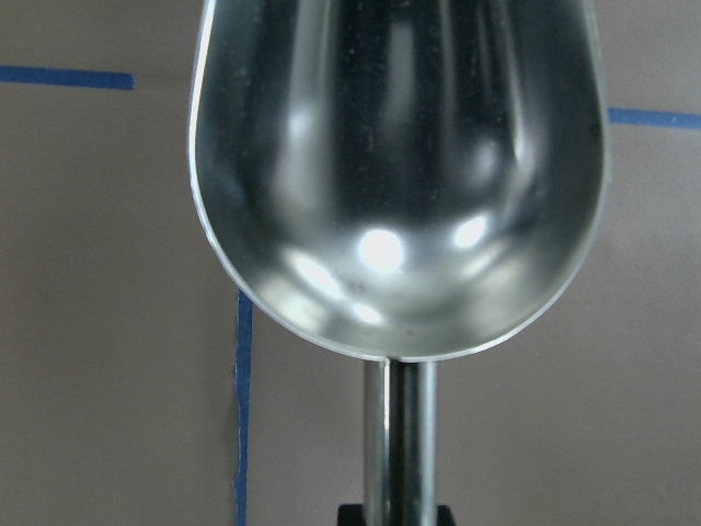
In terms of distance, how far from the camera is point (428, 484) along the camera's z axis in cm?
11.4

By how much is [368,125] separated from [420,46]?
0.084ft

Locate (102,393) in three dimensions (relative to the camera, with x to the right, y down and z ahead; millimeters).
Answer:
(-162, 86, 328)

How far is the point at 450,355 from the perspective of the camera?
0.121 m

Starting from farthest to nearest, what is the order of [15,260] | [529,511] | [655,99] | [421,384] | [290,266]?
1. [529,511]
2. [655,99]
3. [15,260]
4. [290,266]
5. [421,384]

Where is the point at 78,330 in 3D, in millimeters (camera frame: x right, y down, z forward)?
(-174, 44, 322)

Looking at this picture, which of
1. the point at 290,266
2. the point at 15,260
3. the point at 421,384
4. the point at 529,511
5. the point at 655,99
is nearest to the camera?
the point at 421,384

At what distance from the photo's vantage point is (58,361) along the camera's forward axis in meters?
0.323

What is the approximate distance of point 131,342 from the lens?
326mm

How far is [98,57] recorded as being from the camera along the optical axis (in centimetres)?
30.5

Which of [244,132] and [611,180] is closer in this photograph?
[244,132]

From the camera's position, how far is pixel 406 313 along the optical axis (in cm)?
13.4

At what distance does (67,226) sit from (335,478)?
24.2 cm

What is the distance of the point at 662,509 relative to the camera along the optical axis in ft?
1.255

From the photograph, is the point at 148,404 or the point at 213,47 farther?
the point at 148,404

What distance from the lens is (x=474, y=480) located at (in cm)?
36.3

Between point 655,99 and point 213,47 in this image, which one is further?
point 655,99

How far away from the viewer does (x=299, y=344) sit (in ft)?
1.109

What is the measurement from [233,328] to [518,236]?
0.232 metres

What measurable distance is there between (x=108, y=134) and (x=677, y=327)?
40.8 cm

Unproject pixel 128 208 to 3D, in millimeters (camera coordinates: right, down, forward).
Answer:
(-139, -33, 317)

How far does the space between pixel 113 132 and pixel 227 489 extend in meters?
0.244

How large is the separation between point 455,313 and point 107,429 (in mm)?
288
